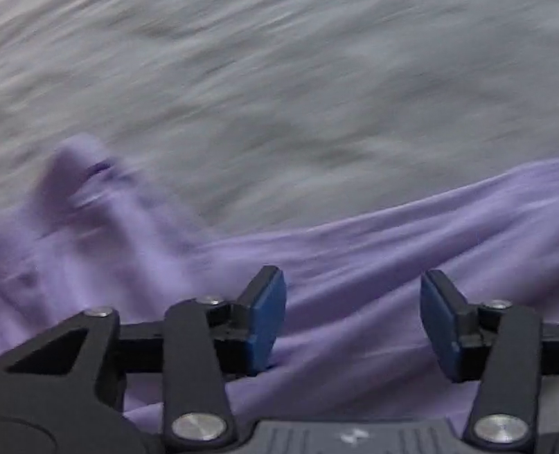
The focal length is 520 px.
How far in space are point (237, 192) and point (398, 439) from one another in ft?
0.664

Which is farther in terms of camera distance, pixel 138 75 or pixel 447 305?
pixel 138 75

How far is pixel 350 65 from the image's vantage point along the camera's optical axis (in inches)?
10.86

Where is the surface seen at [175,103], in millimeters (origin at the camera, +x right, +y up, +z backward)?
(-64, 74, -304)

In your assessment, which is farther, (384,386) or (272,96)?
(272,96)

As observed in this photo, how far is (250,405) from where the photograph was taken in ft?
0.625

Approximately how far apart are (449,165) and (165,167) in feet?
0.492

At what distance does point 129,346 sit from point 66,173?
0.227m

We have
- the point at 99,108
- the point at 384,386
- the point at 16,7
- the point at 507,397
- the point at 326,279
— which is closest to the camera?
the point at 507,397

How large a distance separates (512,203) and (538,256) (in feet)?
0.111

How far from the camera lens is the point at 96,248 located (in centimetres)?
26.2

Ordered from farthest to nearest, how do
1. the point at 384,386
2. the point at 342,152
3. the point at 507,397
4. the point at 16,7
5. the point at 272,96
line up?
the point at 16,7, the point at 272,96, the point at 342,152, the point at 384,386, the point at 507,397

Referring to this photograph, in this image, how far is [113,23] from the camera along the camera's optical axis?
1.275 feet

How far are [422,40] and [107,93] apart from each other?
0.696 feet

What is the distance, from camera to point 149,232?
0.256 m

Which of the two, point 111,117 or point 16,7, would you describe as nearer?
point 111,117

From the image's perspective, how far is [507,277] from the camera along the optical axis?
177 mm

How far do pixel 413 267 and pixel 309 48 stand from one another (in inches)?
6.30

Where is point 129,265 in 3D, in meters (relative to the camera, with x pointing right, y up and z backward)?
(-0.075, -0.020, -0.249)

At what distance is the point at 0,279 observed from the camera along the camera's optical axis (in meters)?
0.268

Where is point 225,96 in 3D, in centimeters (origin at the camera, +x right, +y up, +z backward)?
(-3.2, 7.5, -29.3)

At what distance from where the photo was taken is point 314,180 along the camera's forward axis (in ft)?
0.793

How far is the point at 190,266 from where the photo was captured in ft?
0.782
